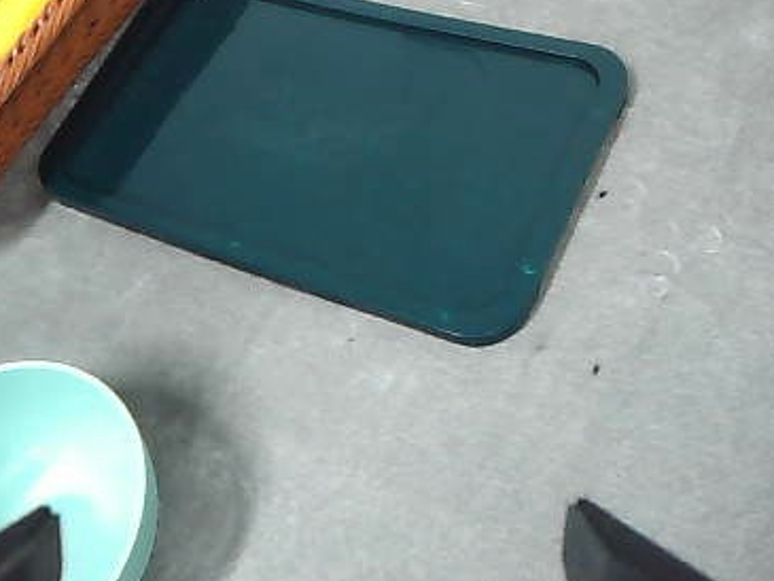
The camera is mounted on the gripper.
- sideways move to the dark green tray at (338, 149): Right by 13 millimeters
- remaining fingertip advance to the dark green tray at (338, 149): 356 millimeters
